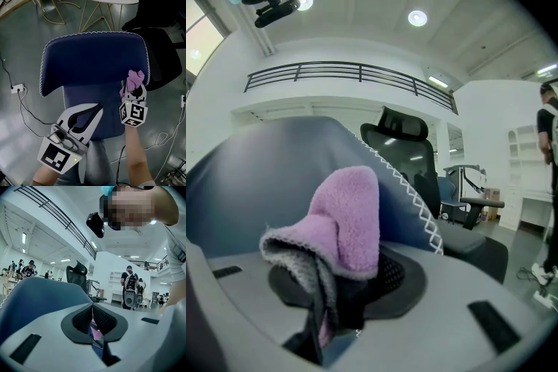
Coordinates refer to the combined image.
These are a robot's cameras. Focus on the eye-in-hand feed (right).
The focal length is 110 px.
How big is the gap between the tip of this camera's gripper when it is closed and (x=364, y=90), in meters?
2.56

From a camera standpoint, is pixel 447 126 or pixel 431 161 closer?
pixel 431 161

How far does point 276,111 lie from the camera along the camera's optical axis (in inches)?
73.68

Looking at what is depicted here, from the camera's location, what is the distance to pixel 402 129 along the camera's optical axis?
0.57 m

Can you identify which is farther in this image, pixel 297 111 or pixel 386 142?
pixel 297 111

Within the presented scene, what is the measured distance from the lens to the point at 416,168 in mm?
567

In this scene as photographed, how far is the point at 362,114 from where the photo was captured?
269.1 centimetres

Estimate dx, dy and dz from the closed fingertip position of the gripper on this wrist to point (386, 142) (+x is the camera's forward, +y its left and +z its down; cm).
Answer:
(43.0, -10.2, -27.1)

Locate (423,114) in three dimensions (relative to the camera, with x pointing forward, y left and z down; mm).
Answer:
(2298, -1275, -1674)

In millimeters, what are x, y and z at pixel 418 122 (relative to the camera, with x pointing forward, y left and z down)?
(588, -287, -369)

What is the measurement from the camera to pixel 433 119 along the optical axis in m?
2.46

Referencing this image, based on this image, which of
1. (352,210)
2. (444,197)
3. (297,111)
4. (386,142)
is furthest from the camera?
(297,111)

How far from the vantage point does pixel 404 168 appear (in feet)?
1.75

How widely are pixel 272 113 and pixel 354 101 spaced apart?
7.702ft

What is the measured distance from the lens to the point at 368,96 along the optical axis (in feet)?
5.93

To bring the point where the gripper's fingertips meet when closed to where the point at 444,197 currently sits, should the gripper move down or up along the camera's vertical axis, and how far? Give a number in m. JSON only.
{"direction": "down", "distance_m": 0.141}

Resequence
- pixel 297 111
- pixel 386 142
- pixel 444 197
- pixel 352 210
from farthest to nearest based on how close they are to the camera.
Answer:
pixel 297 111 > pixel 444 197 > pixel 386 142 > pixel 352 210

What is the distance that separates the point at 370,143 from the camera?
1.608 ft

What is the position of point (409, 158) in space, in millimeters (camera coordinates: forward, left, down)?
(566, -198, -141)

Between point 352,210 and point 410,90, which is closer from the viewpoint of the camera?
point 352,210

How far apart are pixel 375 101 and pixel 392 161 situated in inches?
82.58

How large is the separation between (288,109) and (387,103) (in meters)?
2.42

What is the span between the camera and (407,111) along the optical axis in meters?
2.25

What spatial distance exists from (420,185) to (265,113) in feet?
12.68

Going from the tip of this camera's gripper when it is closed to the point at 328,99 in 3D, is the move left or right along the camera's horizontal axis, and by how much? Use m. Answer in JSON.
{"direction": "left", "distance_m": 0.763}

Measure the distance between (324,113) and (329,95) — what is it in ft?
3.31
